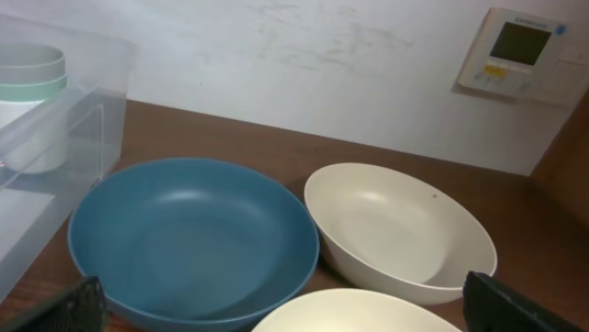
Q: Checking: how far is the point at (152, 219) from my camera right now in m? Leave out the unit.
A: 0.342
Q: Roughly how much farther back than the point at (75, 258) is the point at (373, 200) in m? Leave out the unit.
A: 0.238
Q: What's the camera's distance to the point at (71, 15) in m? Leave out the unit.
A: 0.518
Q: Give me the depth of the point at (106, 268). Answer in m. Leave out the unit.
A: 0.273
Q: The point at (111, 194) is how far from the camera in m? Leave out the unit.
A: 0.311
Q: Please tell me the depth of the point at (485, 196) as seen from the camera. Answer in m. Leave out the unit.
A: 0.595
